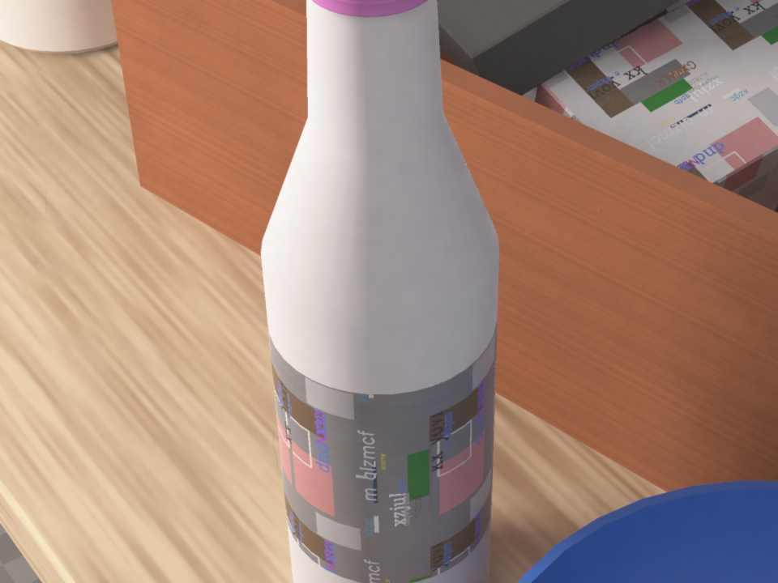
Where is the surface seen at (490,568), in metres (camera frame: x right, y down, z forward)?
(0.032, 0.087, 0.498)

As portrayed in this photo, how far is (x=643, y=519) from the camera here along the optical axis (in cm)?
43.8

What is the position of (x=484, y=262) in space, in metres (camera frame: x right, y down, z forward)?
(0.023, -0.007, 0.389)

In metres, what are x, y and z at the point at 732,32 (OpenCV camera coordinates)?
(0.118, -0.089, 0.550)

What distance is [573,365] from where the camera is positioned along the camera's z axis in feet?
1.70

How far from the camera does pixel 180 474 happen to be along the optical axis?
1.741 ft

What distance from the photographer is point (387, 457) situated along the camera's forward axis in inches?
16.14

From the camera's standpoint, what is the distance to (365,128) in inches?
14.14

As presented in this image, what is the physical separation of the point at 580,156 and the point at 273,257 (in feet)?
0.38

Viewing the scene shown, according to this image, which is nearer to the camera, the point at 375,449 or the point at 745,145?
the point at 375,449

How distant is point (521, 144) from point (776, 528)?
0.13 meters

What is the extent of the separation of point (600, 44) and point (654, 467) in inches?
5.56

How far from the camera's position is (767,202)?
0.56 metres

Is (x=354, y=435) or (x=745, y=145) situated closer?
(x=354, y=435)

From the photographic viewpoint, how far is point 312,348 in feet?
1.28

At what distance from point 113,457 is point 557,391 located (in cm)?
15.1

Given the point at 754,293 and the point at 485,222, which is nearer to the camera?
the point at 485,222

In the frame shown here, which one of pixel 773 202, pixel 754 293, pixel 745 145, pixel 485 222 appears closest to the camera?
pixel 485 222

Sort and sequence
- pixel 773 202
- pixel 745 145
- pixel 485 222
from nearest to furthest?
pixel 485 222, pixel 745 145, pixel 773 202

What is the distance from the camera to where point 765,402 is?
1.532 feet

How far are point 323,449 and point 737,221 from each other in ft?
0.42

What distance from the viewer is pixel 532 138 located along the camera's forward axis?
1.559 ft

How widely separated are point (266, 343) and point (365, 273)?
20.8cm
